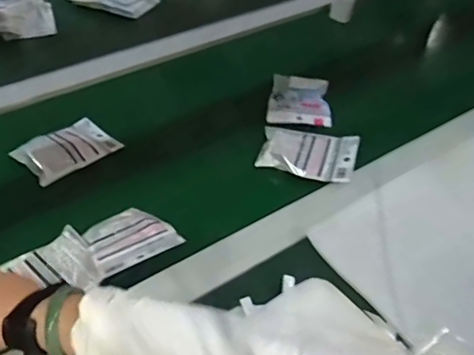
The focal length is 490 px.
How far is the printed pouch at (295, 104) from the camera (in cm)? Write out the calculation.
Endpoints: (266, 110), (331, 110)
Actual span ≈ 10.5 cm
Apparent span = 331 - 266 = 65 px
Distance = focal length × actual span / apparent span = 490 × 10.5 / 65 = 79.2 cm
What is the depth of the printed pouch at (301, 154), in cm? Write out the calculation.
Endpoints: (260, 150), (355, 160)
Actual span ≈ 13.8 cm
Apparent span = √((355 - 260)² + (160 - 150)²) = 96 px
Distance = focal length × actual span / apparent span = 490 × 13.8 / 96 = 70.4 cm
